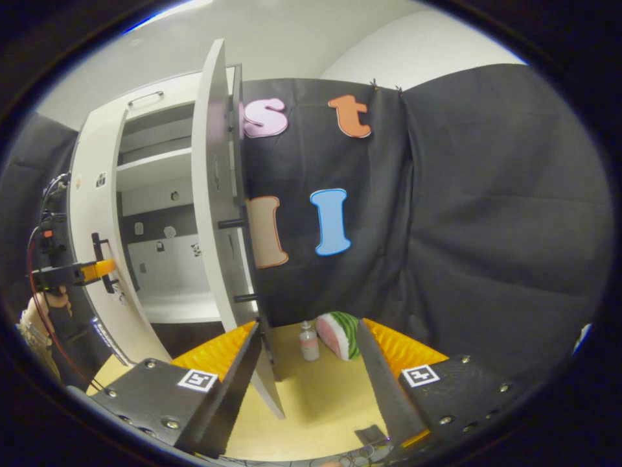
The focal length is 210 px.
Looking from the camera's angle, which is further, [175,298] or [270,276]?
[270,276]

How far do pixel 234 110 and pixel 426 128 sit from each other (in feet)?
2.608

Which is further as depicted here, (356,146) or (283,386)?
(356,146)

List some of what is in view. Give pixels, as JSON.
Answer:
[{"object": "cabinet", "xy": [149, 110]}]

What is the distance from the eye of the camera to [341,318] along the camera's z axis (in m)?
0.702

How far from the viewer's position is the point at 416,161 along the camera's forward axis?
79.7 centimetres

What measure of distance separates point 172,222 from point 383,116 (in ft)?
3.313

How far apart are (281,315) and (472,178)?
3.288 ft

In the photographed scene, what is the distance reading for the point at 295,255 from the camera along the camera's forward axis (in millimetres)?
823

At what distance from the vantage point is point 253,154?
0.705 metres

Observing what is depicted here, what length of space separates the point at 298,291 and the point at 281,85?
1.040 metres

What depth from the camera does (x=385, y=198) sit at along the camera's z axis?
0.813 m

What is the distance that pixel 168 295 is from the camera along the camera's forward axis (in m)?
0.586

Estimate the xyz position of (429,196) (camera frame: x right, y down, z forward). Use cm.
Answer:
(49.7, -17.6, 75.6)

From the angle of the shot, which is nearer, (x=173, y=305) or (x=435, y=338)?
(x=173, y=305)

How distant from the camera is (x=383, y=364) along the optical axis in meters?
0.077

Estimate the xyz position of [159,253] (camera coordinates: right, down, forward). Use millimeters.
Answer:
(-559, 81, 614)

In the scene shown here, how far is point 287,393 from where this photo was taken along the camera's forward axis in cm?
50.4
